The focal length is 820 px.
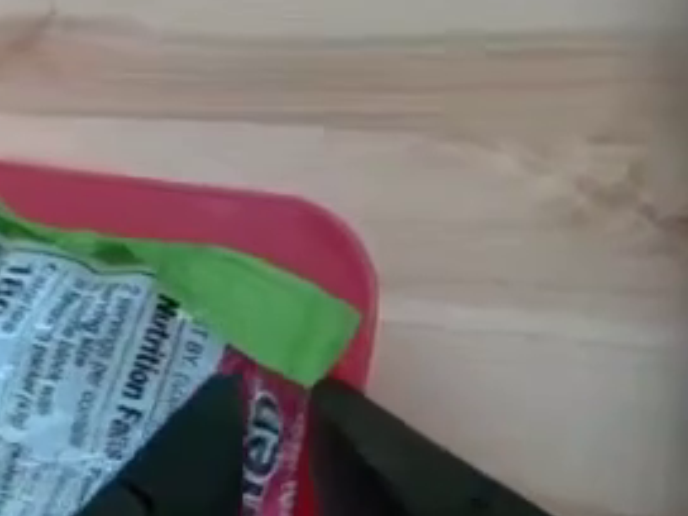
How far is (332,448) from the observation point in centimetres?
9.0

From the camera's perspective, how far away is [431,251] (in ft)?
0.693

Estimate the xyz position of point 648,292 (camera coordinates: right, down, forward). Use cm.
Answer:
(6.9, 0.8, 20.5)

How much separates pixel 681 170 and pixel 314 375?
0.425 feet

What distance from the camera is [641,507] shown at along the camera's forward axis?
19.5 centimetres

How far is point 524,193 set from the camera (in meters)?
0.213

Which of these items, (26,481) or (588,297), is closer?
(26,481)

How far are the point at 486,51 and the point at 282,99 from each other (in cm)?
5.4

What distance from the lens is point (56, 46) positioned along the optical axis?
23.3 centimetres

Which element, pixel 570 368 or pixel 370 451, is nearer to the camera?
pixel 370 451

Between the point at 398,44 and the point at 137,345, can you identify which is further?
the point at 398,44

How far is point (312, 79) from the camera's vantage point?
0.224 meters

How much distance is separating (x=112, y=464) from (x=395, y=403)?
0.098 meters

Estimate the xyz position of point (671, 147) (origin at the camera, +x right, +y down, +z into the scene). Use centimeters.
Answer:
(7.6, -2.6, 21.2)

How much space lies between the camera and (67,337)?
0.121m

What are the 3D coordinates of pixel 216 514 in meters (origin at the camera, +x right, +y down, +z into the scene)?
(-0.011, 0.021, 0.067)

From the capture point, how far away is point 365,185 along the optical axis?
0.711 ft

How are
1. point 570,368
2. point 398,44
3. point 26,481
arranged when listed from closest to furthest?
point 26,481, point 570,368, point 398,44

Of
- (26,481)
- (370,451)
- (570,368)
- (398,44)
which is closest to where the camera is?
(370,451)

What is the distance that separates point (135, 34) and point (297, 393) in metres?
0.148

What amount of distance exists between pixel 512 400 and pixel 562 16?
9.8 cm

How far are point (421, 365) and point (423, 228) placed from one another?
0.034 metres

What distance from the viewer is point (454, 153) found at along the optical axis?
21.6 centimetres
